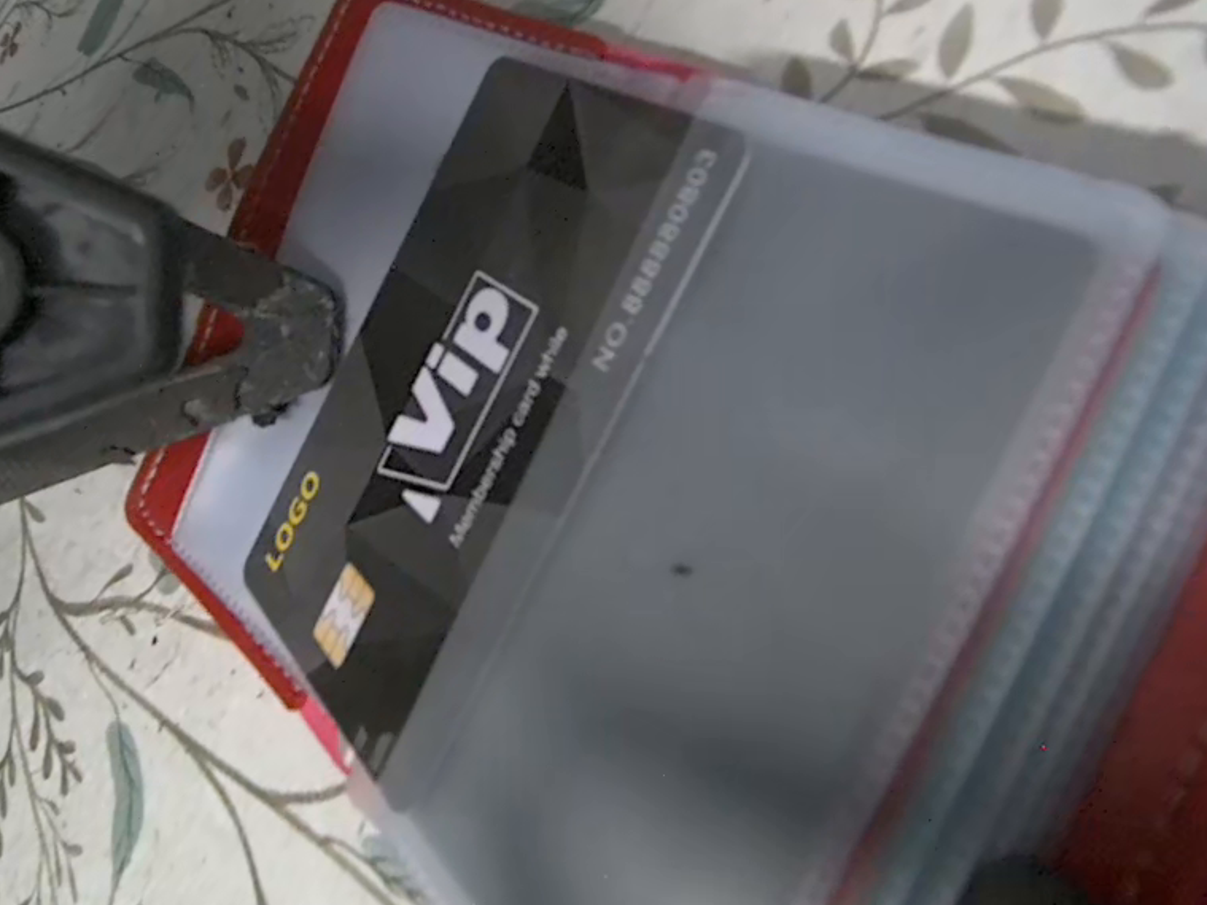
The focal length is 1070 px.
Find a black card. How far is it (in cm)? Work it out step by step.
Pixel: (576, 194)
Edges: (318, 695), (627, 96)
Size in the image = √((627 - 318)² + (695 - 96)²) = 674 px
Actual size ≈ 8.2 cm
Distance from the camera = focal length · actual size / size in the image = 1070 · 8.2 / 674 = 13.0 cm
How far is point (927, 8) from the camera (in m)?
0.13
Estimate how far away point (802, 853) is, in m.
0.09
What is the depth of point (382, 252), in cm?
15.9
